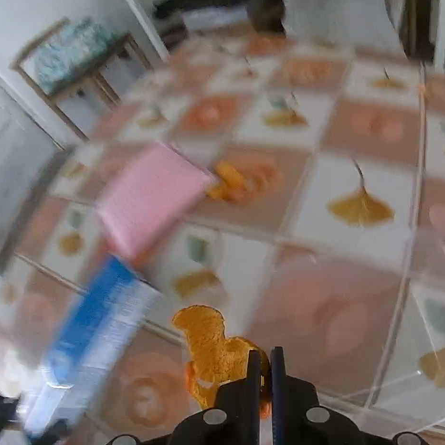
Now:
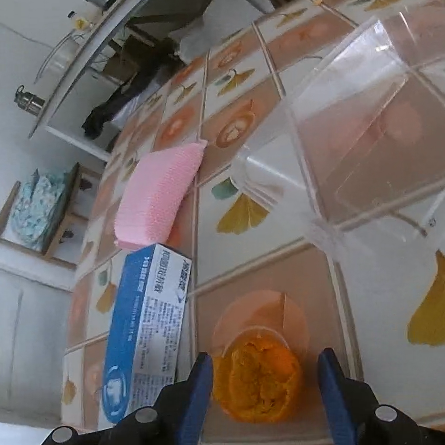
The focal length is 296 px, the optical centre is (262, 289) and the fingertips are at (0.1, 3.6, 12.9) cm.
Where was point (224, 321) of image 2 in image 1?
[145, 361]
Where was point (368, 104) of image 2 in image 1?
[344, 280]
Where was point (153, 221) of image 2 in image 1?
[132, 233]
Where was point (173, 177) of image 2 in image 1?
[166, 202]
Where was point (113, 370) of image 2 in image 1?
[64, 345]
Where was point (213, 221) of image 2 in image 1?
[173, 272]
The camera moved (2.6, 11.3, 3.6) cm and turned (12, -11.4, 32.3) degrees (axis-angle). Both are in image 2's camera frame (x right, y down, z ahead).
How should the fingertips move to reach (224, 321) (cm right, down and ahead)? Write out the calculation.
Match in image 1: (145, 361)
Lens distortion: too large to triangulate
Depth by eye ≈ 17.4 cm
Right of the camera = (x − centre x) × depth / focal length = (224 − 262) × 17.4 / 296 = -2.2 cm
Down from the camera = (y − centre y) × depth / focal length = (321 − 289) × 17.4 / 296 = 1.9 cm
From the fingertips = (right, down, depth) − fingertips = (-2.2, 1.9, 17.4) − (0.1, 3.6, 12.9) = (-2.3, -1.7, 4.5) cm
Between the fingers? no
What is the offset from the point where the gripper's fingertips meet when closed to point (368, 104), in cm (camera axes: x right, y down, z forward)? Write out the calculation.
Match in image 1: (344, 280)
Lens distortion: too large to triangulate
Depth by eye ≈ 15.5 cm
Right of the camera ≈ 6.9 cm
Down from the camera ≈ -12.0 cm
From the fingertips = (right, down, depth) − fingertips = (6.9, -12.0, 15.5) − (0.1, 3.6, 12.9) = (6.8, -15.6, 2.6) cm
Between the fingers? no
